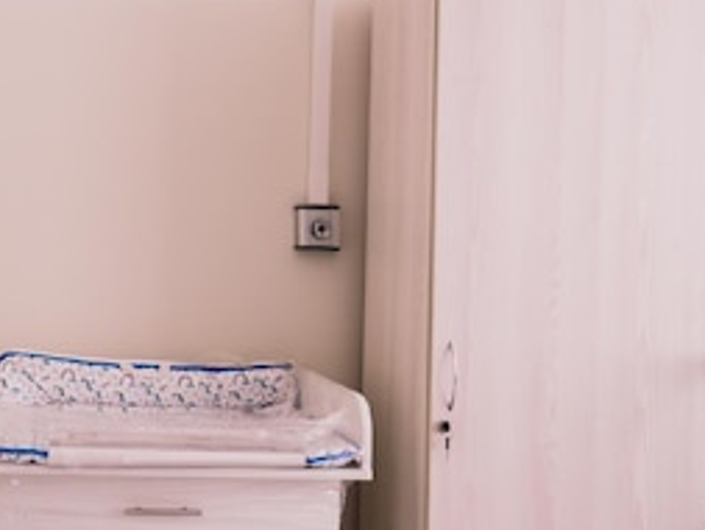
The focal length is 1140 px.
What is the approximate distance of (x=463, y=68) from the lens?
7.45 feet

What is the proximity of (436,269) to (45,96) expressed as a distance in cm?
106

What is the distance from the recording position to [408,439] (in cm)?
234

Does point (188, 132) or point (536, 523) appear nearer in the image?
point (536, 523)

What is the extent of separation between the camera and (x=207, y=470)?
2.06m

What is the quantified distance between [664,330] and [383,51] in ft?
2.88

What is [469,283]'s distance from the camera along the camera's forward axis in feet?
7.39

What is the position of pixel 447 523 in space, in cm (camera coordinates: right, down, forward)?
(18, 50, 222)

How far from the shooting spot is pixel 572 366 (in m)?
2.27

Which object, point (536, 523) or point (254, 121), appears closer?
point (536, 523)

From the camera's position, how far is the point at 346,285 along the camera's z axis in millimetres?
2782

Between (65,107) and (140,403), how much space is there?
0.73 meters

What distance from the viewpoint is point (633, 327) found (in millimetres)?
2297

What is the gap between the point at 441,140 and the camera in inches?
89.0

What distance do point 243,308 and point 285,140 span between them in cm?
42

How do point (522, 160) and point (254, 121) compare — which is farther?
point (254, 121)

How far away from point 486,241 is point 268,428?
1.81 ft

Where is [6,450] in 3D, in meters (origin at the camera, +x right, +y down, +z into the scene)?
(-0.62, 0.33, 1.98)

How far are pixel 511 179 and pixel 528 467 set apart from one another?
1.82 feet

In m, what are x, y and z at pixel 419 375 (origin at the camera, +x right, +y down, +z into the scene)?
(0.13, 0.22, 2.30)

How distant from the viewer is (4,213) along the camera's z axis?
2633 mm
